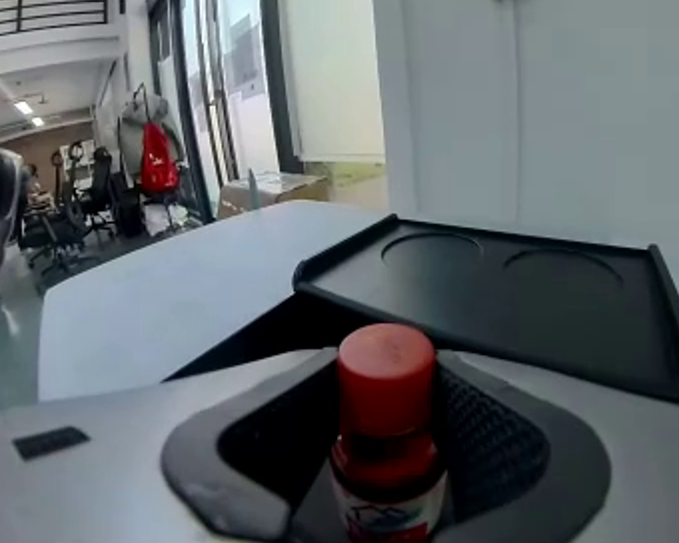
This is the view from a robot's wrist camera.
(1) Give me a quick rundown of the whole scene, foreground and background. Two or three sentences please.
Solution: A red-capped bottle sits between the dark gripper jaws in the foreground, with a black tray with two circular recesses on a white table behind it. Further back there's a cardboard box by the windows, a red bag hanging up, and office chairs on the left.
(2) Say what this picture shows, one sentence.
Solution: A close-up gripper view of a bottle with a red cap between the jaws, with a white table, a black tray and an office area behind.
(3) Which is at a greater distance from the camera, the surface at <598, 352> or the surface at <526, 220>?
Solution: surface at <526, 220>
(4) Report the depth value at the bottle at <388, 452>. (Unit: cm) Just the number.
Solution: 9.9
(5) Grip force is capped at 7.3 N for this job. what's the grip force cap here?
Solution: The grip force cap is 7.3 N.
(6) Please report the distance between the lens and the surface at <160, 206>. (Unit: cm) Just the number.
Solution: 271.5
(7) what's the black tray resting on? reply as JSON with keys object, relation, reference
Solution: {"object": "black tray", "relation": "on", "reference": "white table"}
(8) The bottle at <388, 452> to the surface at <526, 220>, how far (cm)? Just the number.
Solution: 70.3
